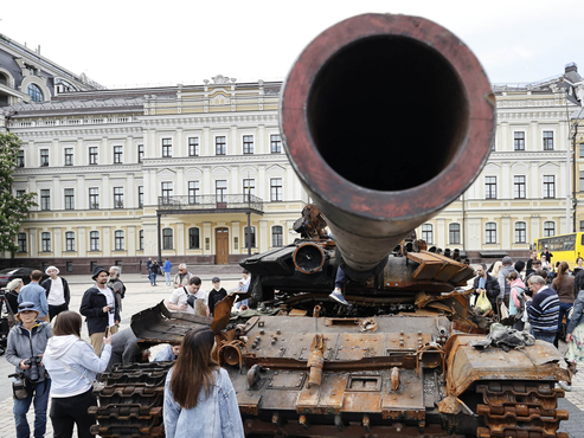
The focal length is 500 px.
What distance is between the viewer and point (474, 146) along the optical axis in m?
1.70

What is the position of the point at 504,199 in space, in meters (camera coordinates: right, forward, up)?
(15.91, 35.49, 1.48)

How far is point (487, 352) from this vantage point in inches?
126

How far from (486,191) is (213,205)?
67.0ft

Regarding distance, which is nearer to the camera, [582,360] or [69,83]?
[582,360]

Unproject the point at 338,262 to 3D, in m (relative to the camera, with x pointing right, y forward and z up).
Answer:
(0.44, 4.62, -0.40)

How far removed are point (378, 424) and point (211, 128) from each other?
3706 cm

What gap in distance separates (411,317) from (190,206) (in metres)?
34.8

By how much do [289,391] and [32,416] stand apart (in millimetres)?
4916

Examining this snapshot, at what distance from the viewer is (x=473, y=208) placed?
35573 millimetres

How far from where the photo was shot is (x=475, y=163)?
1.70 meters

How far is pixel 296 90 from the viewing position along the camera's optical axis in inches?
69.3

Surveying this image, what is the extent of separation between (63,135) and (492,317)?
42.3 meters

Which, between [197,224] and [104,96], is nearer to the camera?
[197,224]

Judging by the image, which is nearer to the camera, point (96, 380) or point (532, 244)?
point (96, 380)

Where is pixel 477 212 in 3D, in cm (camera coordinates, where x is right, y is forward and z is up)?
(1388, 3552, 49)

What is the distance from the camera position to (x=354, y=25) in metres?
1.73

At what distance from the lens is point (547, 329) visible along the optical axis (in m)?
6.38

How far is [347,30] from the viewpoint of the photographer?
1.74 m

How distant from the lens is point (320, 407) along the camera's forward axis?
3.18 meters

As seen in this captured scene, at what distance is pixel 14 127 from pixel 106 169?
8.20 metres

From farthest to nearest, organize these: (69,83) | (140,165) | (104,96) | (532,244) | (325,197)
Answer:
(69,83), (104,96), (140,165), (532,244), (325,197)

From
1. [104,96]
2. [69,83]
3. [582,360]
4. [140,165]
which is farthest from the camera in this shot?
[69,83]
